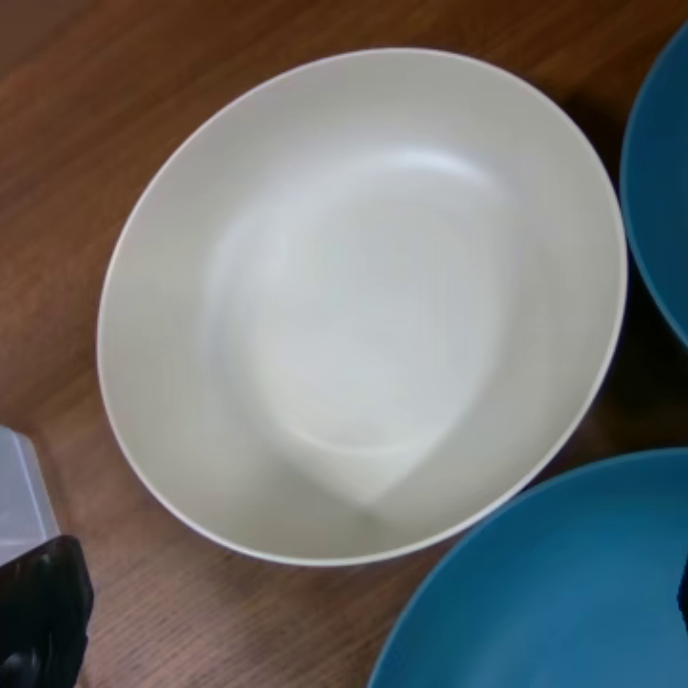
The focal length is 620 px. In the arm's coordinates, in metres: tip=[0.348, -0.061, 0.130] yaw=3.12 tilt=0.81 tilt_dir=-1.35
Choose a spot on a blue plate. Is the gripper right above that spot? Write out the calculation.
Blue plate: pixel (545, 608)
Spot straight below the gripper: (485, 569)
Error right in the picture ≈ 0.015 m
Error up in the picture ≈ -0.013 m
Picture right, in the arm's axes = (cos(yaw), sin(yaw)) = (cos(3.12), sin(3.12)) = (-1.000, 0.022)
Picture up, in the arm's axes = (-sin(yaw), cos(yaw)) = (-0.022, -1.000)
Move = error right × picture right + error up × picture up = 0.015 × (-1.000, 0.022) + (-0.013) × (-0.022, -1.000) = (-0.015, 0.013) m
New position = tip + move = (0.348, -0.061) + (-0.015, 0.013) = (0.333, -0.048) m
Length of the move = √((-0.015)² + 0.013²) = 0.01985 m
Lined up (within 0.02 m)? 0.01985 < 0.02, so yes
